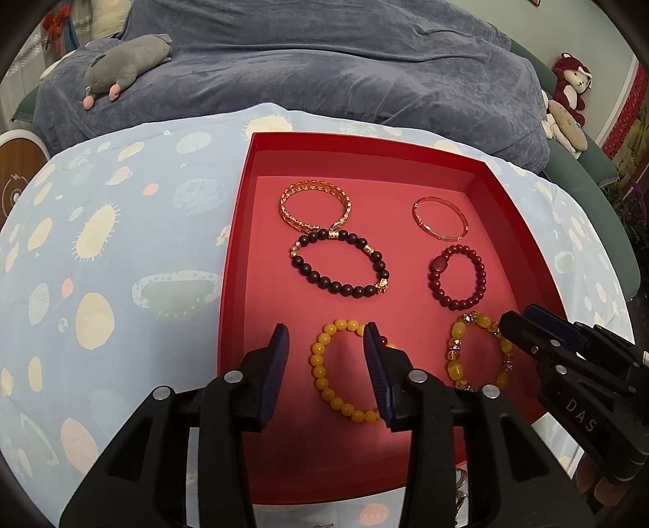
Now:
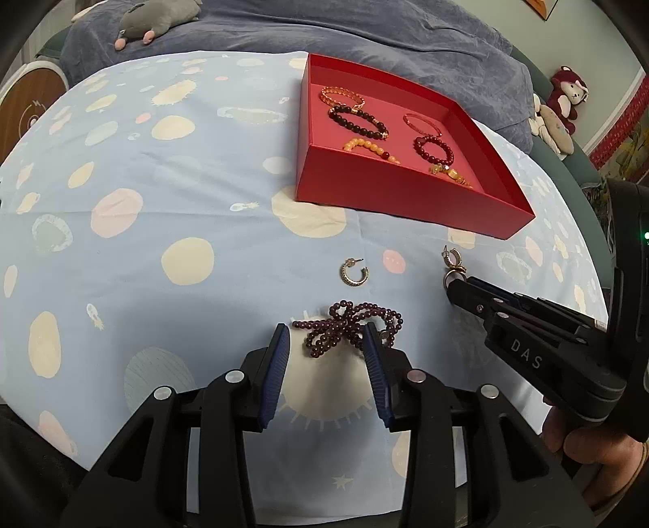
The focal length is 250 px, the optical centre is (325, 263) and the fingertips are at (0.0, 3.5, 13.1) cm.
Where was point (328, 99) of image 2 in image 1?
[290, 218]
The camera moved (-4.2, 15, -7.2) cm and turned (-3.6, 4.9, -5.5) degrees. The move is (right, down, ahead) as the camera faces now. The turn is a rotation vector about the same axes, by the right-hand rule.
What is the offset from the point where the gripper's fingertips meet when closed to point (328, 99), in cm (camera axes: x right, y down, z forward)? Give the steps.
Same point in image 1: (290, 218)
Lens distortion: too large to triangulate
Depth by eye ≈ 25.6 cm
Right of the camera ≈ 0.4 cm
Down from the camera ≈ -19.9 cm
Offset = (right, down, depth) - fingertips = (0.4, -19.9, 25.6) - (0.0, 3.5, 13.1) = (0.4, -23.4, 12.5) cm
Would closing now pinch that exact spot? no
